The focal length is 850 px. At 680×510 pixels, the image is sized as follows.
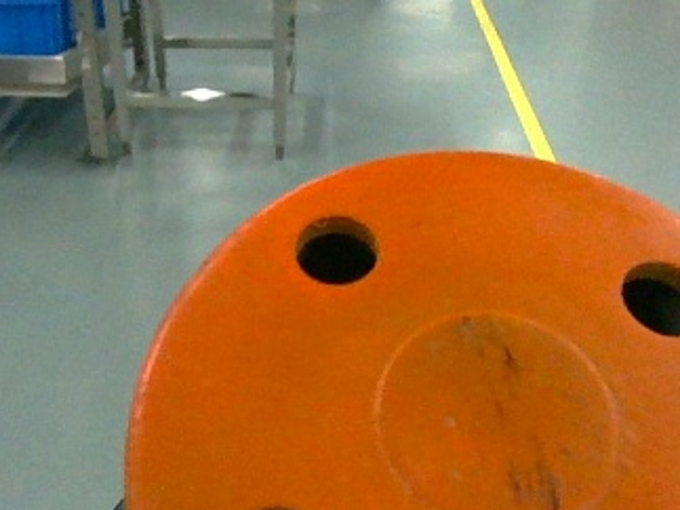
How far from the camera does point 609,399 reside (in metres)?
0.082

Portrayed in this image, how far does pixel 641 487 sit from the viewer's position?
78mm

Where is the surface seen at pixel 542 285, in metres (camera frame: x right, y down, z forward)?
(0.021, 0.003, 0.088)

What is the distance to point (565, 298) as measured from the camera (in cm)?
8.7

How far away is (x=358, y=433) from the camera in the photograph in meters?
0.081

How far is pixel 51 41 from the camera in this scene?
2175 millimetres

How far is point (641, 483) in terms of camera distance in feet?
0.255

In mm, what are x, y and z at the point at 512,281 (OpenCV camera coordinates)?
(18, 3, 88)

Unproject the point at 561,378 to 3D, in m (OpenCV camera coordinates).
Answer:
(0.021, 0.012, 0.082)

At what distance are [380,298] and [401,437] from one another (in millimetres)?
15

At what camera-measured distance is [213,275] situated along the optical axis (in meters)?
0.089

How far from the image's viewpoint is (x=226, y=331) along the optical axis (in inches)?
3.36

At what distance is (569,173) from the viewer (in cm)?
9.5
